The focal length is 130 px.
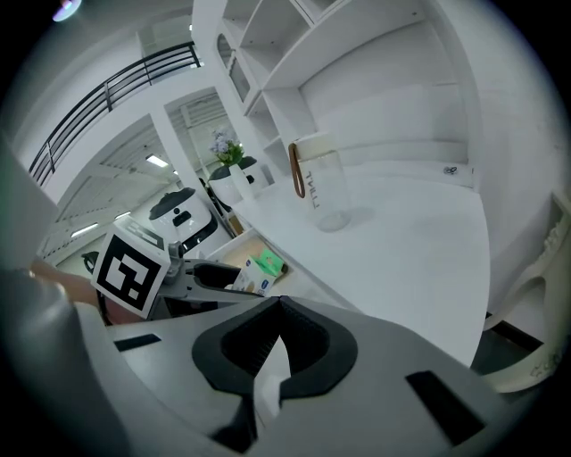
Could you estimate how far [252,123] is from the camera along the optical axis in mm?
732

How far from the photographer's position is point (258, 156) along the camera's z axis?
1.397m

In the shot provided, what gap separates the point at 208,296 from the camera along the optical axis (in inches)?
4.82

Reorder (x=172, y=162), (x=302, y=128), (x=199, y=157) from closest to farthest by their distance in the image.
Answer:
(x=302, y=128) → (x=172, y=162) → (x=199, y=157)

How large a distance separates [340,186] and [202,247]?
1278 millimetres

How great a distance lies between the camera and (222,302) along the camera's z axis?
0.409ft

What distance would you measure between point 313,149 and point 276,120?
588 millimetres

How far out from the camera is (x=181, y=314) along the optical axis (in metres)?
0.111

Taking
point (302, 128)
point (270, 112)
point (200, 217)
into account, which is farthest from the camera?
point (200, 217)

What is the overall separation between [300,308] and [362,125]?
734 millimetres

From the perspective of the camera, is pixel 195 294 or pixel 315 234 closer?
pixel 195 294

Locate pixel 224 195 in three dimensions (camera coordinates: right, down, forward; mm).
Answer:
(-564, -308, 1184)

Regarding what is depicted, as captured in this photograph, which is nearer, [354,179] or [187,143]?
[354,179]

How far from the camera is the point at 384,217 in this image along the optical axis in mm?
207

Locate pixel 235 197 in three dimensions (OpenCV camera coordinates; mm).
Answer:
(-451, -288, 1194)

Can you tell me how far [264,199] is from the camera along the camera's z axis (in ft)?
2.070

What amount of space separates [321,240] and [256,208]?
15.26 inches

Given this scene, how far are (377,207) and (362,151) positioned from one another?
489mm

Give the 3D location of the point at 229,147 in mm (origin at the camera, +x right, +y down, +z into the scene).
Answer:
(-247, -366, 531)

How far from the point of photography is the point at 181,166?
1412 mm

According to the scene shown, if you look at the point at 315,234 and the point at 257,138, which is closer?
the point at 315,234

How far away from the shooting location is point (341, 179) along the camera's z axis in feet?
0.635

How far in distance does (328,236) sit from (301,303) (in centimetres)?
16.0
